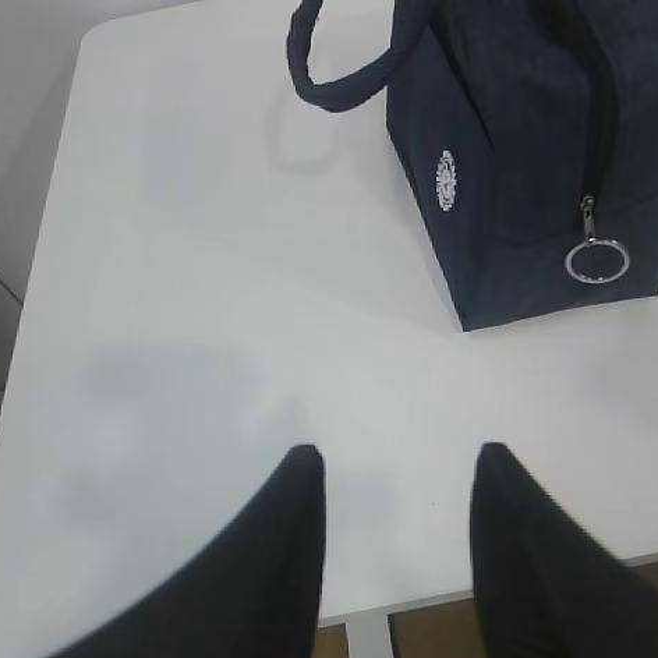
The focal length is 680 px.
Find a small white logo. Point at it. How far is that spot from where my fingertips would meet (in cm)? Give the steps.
Where the fingertips would meet: at (399, 514), depth ≈ 12.0 cm
Small white logo: at (446, 173), depth ≈ 40.9 cm
Ahead = object depth − fingertip depth = 40.9 − 12.0 = 28.9 cm
Right of the fingertips ≈ 3.5 cm
Down from the fingertips ≈ -11.8 cm
Straight-line distance = √(ahead² + right² + down²) = √(28.9² + 3.5² + (-11.8)²) = 31.4 cm
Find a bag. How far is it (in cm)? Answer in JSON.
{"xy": [537, 112], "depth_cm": 30.5}
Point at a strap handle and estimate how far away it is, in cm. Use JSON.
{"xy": [345, 94], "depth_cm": 36.8}
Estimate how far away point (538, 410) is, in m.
0.39
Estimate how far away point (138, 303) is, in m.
0.50
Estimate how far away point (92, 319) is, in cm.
49.4
